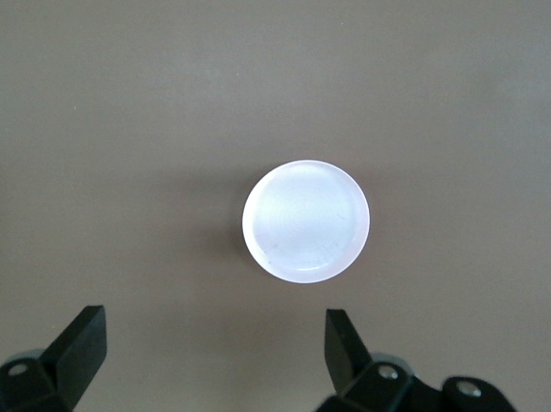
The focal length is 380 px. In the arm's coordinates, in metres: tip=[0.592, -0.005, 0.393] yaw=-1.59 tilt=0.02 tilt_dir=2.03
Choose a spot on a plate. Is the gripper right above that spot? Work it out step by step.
Plate: at (306, 214)
Spot straight below the gripper: (239, 187)
Offset right in the picture ~ 0.100 m
Offset up in the picture ~ -0.042 m
Picture right, in the arm's axes = (cos(yaw), sin(yaw)) = (cos(-1.59), sin(-1.59)) = (-0.019, -1.000)
Picture up, in the arm's axes = (-sin(yaw), cos(yaw)) = (1.000, -0.019)
Move = offset right * picture right + offset up * picture up = 0.100 * (-0.019, -1.000) + (-0.042) * (1.000, -0.019) = (-0.044, -0.099) m
Goal = tip + move = (0.592, -0.005) + (-0.044, -0.099) = (0.548, -0.104) m
Distance to move = sqrt((-0.044)**2 + (-0.099)**2) = 0.108 m
Lined up (within 0.02 m)? 0.108 >= 0.02, so no
